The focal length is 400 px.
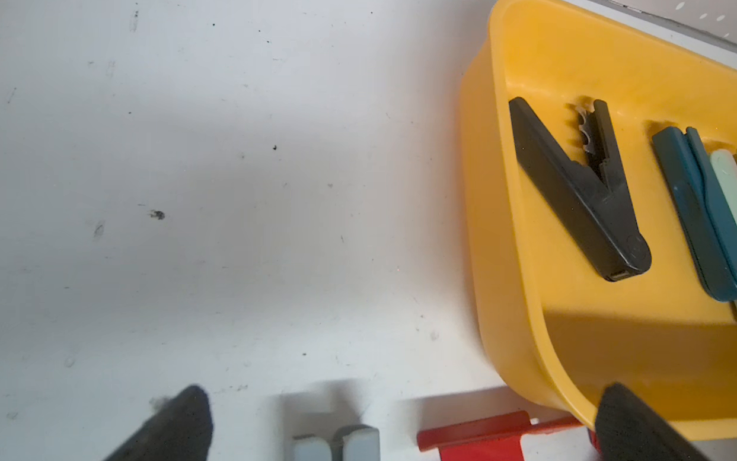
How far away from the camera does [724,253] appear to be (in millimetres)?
294

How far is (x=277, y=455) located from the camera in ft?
0.643

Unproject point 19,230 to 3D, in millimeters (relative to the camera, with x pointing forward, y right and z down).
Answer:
(188, -150, -2)

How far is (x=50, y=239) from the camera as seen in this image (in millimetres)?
190

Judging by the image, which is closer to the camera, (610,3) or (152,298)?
(152,298)

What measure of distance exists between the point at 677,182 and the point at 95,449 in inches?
16.54

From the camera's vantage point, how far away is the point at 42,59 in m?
0.208

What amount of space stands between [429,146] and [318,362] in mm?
145

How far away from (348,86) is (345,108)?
0.054 feet

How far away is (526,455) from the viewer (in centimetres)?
23.2

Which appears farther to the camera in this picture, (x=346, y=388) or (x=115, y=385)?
(x=346, y=388)

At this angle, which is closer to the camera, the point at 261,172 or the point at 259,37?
the point at 261,172

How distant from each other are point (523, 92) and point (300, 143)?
0.186 m

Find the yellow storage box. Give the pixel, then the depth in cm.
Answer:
(513, 321), 18.5 cm

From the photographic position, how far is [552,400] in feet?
0.612

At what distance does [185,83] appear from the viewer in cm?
22.7

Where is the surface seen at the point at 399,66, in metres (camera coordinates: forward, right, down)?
(0.280, 0.024, -0.113)

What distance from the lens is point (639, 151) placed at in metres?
0.335
